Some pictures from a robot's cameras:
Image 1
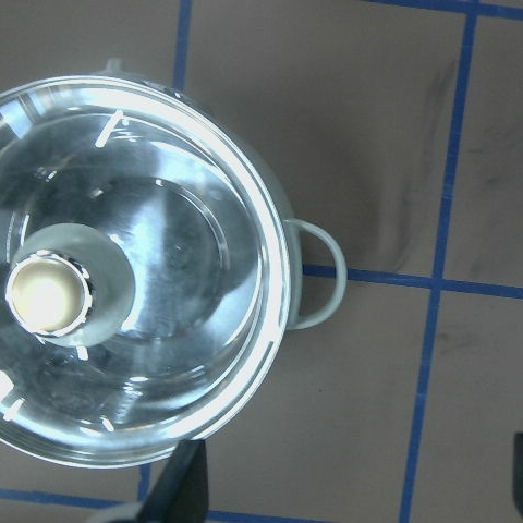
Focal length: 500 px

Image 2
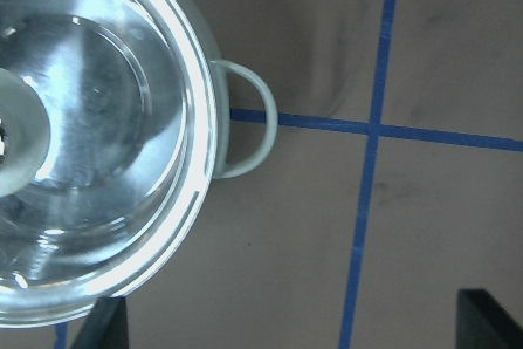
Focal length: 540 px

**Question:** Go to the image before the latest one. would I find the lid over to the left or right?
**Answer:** left

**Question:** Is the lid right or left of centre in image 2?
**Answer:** left

